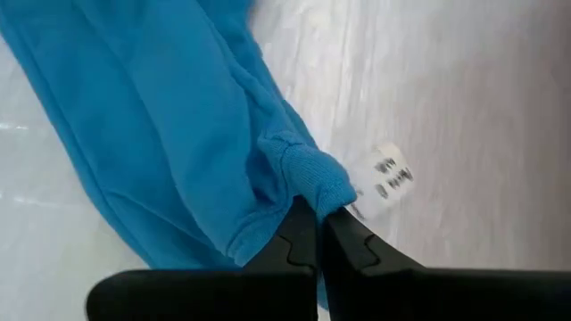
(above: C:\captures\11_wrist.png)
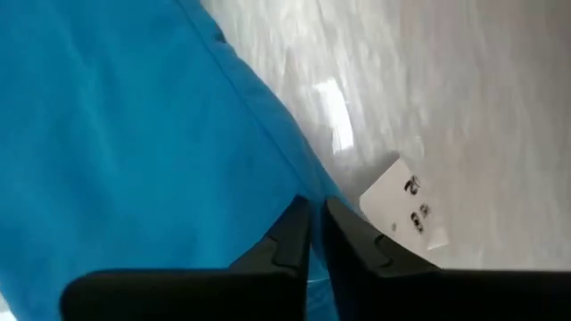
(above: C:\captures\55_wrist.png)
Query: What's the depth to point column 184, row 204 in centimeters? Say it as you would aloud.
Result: fourteen centimetres
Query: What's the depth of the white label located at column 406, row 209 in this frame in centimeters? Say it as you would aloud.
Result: fourteen centimetres
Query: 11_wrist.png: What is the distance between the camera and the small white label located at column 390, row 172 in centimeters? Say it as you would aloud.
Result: nineteen centimetres
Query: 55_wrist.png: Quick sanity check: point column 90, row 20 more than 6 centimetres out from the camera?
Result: yes
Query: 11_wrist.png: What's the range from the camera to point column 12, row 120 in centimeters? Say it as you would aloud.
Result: seventeen centimetres
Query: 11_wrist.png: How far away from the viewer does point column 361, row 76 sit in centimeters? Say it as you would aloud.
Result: twenty-one centimetres
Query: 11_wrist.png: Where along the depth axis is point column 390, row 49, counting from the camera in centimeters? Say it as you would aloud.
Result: twenty-one centimetres
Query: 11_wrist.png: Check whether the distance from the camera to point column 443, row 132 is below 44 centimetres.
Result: yes
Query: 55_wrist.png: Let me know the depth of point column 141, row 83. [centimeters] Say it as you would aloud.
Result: fourteen centimetres
